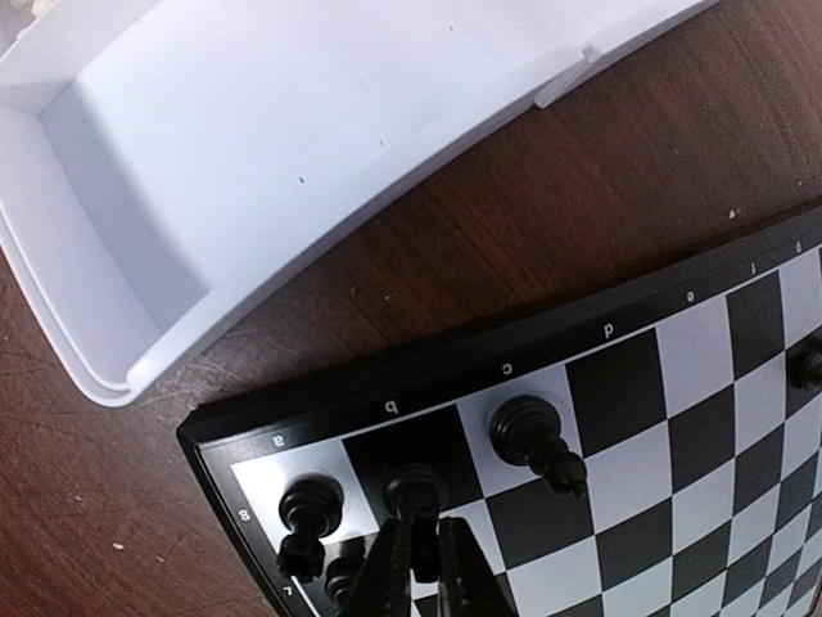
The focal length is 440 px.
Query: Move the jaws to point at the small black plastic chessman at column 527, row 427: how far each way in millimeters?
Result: right by 25 millimetres / up by 18 millimetres
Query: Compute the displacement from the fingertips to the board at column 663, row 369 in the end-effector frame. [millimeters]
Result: right by 73 millimetres / up by 22 millimetres / forward by 38 millimetres
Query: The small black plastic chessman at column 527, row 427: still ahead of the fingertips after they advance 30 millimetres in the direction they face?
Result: no
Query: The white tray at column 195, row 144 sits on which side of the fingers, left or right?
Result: left
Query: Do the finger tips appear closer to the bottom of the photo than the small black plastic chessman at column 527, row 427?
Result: yes
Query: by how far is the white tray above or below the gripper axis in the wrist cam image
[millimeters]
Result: up by 85 millimetres
